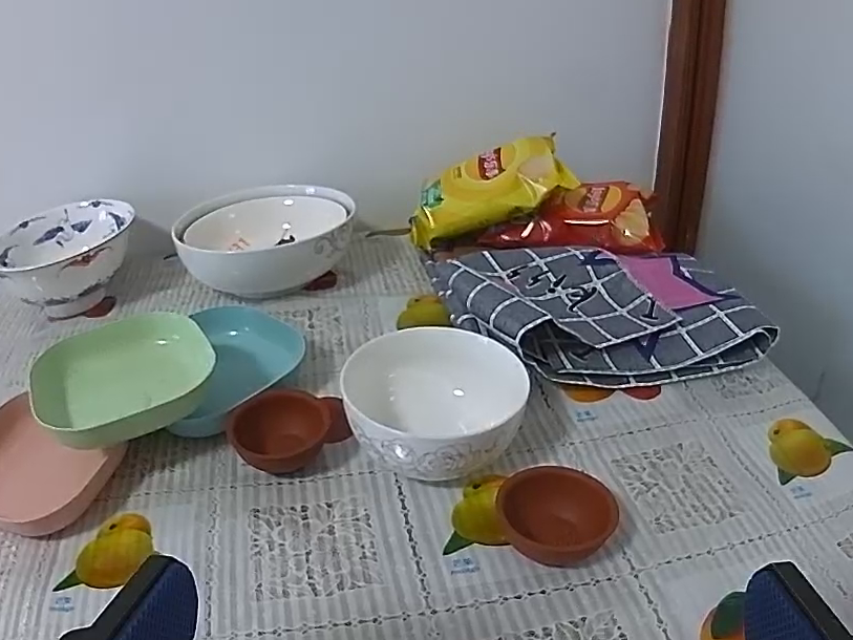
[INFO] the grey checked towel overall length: 29 cm.
